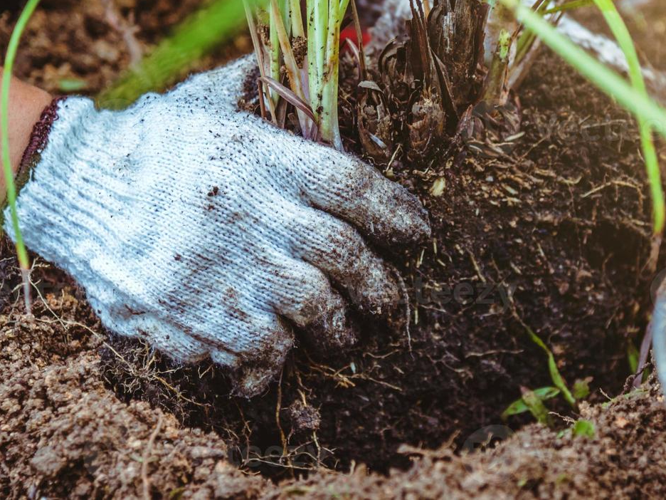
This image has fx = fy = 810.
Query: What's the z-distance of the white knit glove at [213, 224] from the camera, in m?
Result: 0.377 meters
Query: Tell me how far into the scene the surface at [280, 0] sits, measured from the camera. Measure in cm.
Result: 36.6 centimeters
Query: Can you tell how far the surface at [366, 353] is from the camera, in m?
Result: 0.406 meters
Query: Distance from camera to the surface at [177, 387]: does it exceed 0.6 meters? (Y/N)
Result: N
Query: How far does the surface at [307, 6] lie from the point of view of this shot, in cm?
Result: 35.7 centimeters
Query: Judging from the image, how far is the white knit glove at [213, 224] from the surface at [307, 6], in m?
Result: 0.111 meters
